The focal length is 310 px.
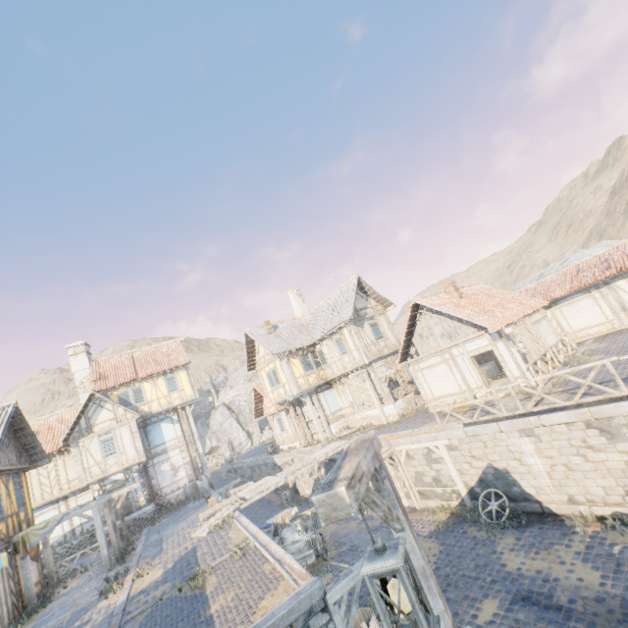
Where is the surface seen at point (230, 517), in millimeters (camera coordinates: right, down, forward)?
(-3826, 9286, 14320)

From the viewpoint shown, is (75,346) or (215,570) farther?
(75,346)

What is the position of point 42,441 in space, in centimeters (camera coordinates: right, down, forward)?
(-1954, 915, 2261)

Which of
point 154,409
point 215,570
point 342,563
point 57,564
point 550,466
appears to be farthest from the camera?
point 154,409

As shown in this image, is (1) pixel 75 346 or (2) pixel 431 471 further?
(1) pixel 75 346

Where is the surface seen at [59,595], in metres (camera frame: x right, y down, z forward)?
(-11.17, 12.33, 13.77)

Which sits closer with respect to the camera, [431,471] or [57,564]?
[431,471]

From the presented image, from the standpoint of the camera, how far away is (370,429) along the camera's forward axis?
20.7 m

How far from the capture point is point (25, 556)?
44.1 ft

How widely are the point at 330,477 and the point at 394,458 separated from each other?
14.9 meters

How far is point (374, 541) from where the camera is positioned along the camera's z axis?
2.13 meters

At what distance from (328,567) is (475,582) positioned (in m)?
6.25

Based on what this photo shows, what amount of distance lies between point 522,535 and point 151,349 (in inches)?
1093

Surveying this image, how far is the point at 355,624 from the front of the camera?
8547 mm

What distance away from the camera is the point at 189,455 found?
24.8 m

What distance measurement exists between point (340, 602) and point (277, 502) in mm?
20660

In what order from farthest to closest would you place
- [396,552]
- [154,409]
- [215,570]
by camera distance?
[154,409], [215,570], [396,552]

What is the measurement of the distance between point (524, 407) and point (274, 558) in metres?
10.0

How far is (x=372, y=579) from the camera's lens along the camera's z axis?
2020 millimetres

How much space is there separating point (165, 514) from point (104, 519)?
3.80 metres

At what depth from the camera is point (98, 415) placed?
75.3ft

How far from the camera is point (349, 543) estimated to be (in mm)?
14602

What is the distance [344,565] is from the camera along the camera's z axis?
511 inches
